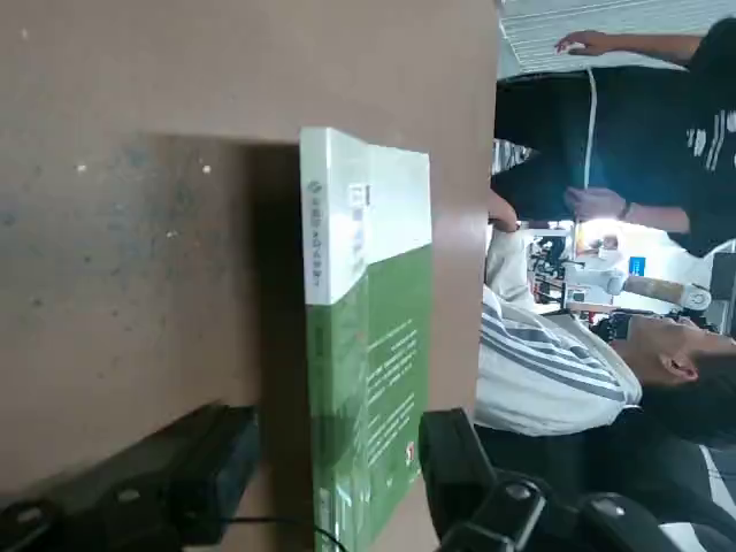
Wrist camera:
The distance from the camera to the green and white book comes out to 183mm.
